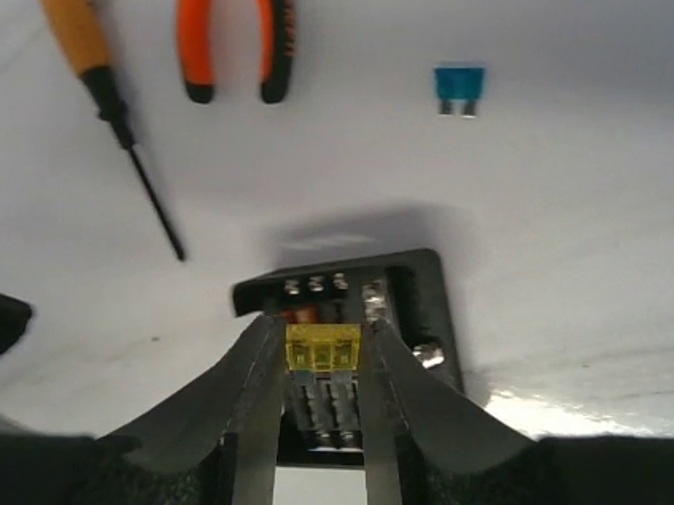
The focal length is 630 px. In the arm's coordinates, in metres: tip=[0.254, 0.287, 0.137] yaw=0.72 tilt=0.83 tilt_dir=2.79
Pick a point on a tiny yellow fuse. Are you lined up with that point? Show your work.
Tiny yellow fuse: pixel (317, 346)
Spot straight below the gripper: (309, 332)
Error right in the picture ≈ 0.003 m
Error up in the picture ≈ -0.003 m
Picture right, in the arm's axes = (cos(yaw), sin(yaw)) = (cos(0.72), sin(0.72)) = (0.752, 0.659)
Picture up, in the arm's axes = (-sin(yaw), cos(yaw)) = (-0.659, 0.752)
Move = error right × picture right + error up × picture up = 0.003 × (0.752, 0.659) + (-0.003) × (-0.659, 0.752) = (0.004, 0.000) m
Target = tip + move = (0.254, 0.287) + (0.004, 0.000) = (0.258, 0.287) m
Length of the move = √(0.004² + 0.000²) = 0.004 m
Lined up (within 0.02 m)? 0.004 < 0.02, so yes
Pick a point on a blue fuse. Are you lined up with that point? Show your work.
Blue fuse: pixel (458, 81)
Spot straight below the gripper: (309, 332)
Error right in the picture ≈ -0.002 m
Error up in the picture ≈ 0.069 m
Picture right, in the arm's axes = (cos(yaw), sin(yaw)) = (cos(0.72), sin(0.72)) = (0.752, 0.659)
Picture up, in the arm's axes = (-sin(yaw), cos(yaw)) = (-0.659, 0.752)
Move = error right × picture right + error up × picture up = -0.002 × (0.752, 0.659) + 0.069 × (-0.659, 0.752) = (-0.047, 0.051) m
Target = tip + move = (0.254, 0.287) + (-0.047, 0.051) = (0.207, 0.338) m
Length of the move = √((-0.047)² + 0.051²) = 0.069 m
Lined up (within 0.02 m)? 0.069 ≥ 0.02, so no
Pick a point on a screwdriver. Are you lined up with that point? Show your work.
Screwdriver: pixel (72, 21)
Spot straight below the gripper: (309, 332)
Error right in the picture ≈ -0.193 m
Error up in the picture ≈ 0.107 m
Picture right, in the arm's axes = (cos(yaw), sin(yaw)) = (cos(0.72), sin(0.72)) = (0.752, 0.659)
Picture up, in the arm's axes = (-sin(yaw), cos(yaw)) = (-0.659, 0.752)
Move = error right × picture right + error up × picture up = -0.193 × (0.752, 0.659) + 0.107 × (-0.659, 0.752) = (-0.216, -0.047) m
Target = tip + move = (0.254, 0.287) + (-0.216, -0.047) = (0.038, 0.240) m
Length of the move = √((-0.216)² + (-0.047)²) = 0.221 m
Lined up (within 0.02 m)? 0.221 ≥ 0.02, so no
